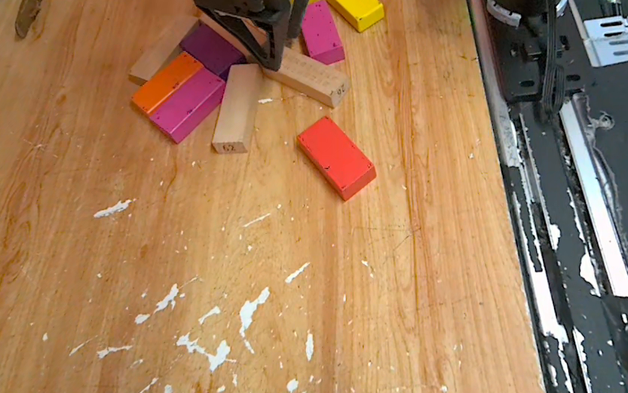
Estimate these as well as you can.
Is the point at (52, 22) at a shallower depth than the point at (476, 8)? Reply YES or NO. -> NO
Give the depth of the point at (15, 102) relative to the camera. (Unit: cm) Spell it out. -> Forty-nine centimetres
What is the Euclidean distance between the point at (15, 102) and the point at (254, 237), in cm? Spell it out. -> Twenty-eight centimetres
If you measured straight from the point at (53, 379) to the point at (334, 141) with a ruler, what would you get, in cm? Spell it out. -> Twenty-four centimetres
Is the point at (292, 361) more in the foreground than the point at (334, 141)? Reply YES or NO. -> YES
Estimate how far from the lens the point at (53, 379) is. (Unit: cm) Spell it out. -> Thirty-six centimetres
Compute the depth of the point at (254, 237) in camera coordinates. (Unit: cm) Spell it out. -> Thirty-seven centimetres
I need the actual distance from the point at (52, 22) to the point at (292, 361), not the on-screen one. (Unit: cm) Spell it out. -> Forty-two centimetres
